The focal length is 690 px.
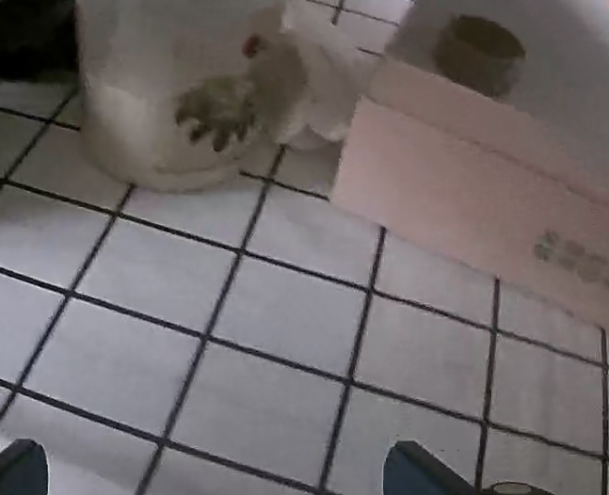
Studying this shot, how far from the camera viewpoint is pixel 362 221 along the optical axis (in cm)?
26.5

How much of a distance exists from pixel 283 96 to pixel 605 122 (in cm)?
19.5

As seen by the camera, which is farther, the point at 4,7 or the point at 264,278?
the point at 4,7

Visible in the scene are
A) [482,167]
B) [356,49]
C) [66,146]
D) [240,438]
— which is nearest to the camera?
[240,438]

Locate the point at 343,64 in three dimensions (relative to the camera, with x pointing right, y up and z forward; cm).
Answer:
(1.8, 7.9, 29.6)

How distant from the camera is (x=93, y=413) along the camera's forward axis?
192mm

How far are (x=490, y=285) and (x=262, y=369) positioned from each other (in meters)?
0.096

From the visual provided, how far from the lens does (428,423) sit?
0.694 ft

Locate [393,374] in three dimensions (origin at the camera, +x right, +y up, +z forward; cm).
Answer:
(2.9, -4.0, 22.1)

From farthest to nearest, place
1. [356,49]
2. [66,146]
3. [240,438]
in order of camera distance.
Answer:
[356,49], [66,146], [240,438]

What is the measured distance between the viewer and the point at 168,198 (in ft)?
0.834

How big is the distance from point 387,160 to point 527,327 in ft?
0.257

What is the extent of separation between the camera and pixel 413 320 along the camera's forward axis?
0.781 feet

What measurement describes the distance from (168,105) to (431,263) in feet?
0.360

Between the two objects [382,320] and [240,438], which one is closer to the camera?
[240,438]

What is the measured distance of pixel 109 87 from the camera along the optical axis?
227 mm

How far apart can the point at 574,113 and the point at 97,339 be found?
271 millimetres

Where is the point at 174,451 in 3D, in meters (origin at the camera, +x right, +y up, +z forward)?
(-0.036, -0.057, 0.189)

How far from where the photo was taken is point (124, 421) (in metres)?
0.193

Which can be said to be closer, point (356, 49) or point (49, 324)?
point (49, 324)

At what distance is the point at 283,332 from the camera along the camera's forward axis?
22.4 cm

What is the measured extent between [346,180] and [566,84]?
18.6 centimetres

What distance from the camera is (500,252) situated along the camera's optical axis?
24.8 cm
